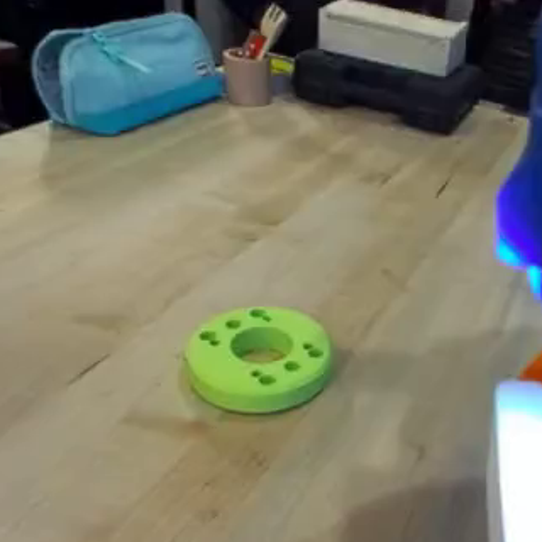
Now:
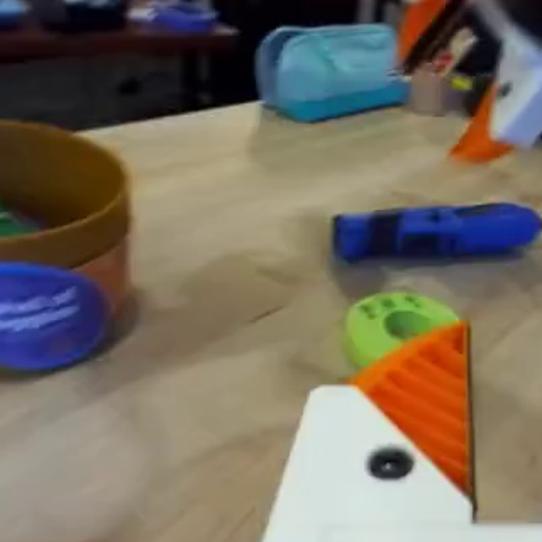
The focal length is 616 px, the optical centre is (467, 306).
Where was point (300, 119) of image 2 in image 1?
[102, 133]
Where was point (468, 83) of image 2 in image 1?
[289, 64]
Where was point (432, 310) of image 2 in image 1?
[285, 320]
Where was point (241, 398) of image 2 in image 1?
[70, 474]
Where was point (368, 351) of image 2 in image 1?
[218, 383]
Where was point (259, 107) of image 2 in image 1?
[48, 128]
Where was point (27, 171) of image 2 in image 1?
out of view
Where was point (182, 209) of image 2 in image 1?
out of view
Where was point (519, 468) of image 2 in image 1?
[404, 468]
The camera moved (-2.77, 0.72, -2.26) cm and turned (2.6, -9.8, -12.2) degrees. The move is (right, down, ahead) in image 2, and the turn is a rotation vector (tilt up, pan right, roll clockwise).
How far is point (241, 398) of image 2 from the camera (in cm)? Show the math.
In image 1: (70, 474)
Lens distortion: small
Corrected for the turn = (70, 474) rotated by (-2.6, 9.8, 12.2) degrees = (176, 417)
Shift in x = 176 - 241 = -65 px
Pixels from centre = 176 - 467 = -291 px
Depth = (focal length * move right - pixels from centre * move ahead) / shift = (616 * (-2.77) - (-291) * (-2.26)) / (-65) = (-1706.32 - 657.66) / (-65) = -2363.98 / (-65) = 36.4 cm
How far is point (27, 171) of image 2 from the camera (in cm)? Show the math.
In image 1: out of view, so can't triangulate
Estimated depth: about 37.7 cm
